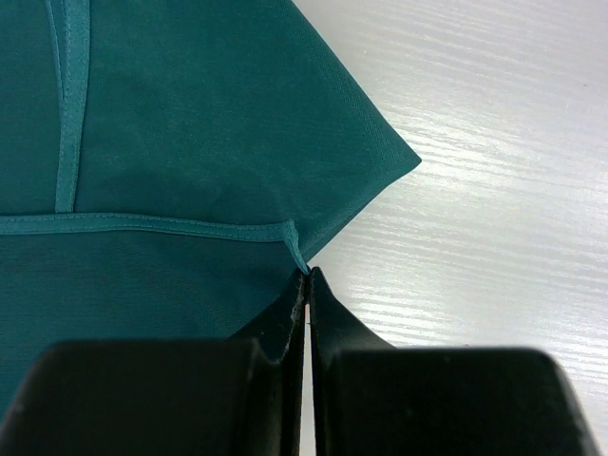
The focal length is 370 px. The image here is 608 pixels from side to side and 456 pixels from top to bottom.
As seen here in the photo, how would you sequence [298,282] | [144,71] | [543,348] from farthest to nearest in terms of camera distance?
1. [543,348]
2. [144,71]
3. [298,282]

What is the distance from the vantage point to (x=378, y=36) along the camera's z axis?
164 mm

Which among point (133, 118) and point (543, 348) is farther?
point (543, 348)

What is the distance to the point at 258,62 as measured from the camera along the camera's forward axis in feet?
0.530

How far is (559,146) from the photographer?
0.571ft

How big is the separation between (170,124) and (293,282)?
0.301 ft

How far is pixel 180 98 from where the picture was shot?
0.162m

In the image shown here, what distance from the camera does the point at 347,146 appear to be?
16.6 centimetres

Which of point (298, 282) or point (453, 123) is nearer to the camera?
point (298, 282)

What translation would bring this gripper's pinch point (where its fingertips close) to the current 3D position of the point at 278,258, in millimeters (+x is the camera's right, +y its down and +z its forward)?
(-12, -5, 21)

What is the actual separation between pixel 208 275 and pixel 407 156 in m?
0.106

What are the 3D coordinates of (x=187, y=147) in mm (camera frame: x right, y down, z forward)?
(-54, -36, 164)

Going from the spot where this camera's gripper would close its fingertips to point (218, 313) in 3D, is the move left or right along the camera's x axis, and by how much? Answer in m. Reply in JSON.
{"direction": "left", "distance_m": 0.041}

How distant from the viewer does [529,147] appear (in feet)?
0.569

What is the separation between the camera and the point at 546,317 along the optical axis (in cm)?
18.4

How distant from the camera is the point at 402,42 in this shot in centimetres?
16.5

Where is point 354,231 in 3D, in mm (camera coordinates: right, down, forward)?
(21, 1, 174)

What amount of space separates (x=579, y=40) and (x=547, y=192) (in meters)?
0.070

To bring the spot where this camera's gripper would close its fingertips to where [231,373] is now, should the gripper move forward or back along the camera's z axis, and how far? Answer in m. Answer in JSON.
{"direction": "back", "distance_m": 0.116}

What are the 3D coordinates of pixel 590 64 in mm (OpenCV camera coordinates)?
(130, -77, 170)

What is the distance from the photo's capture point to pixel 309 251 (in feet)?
0.562

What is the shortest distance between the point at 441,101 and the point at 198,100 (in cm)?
10.9

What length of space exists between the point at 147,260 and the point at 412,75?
5.79 inches

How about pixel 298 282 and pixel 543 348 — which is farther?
pixel 543 348

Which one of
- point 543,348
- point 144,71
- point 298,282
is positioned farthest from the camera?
point 543,348

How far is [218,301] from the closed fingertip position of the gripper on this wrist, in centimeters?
5.0
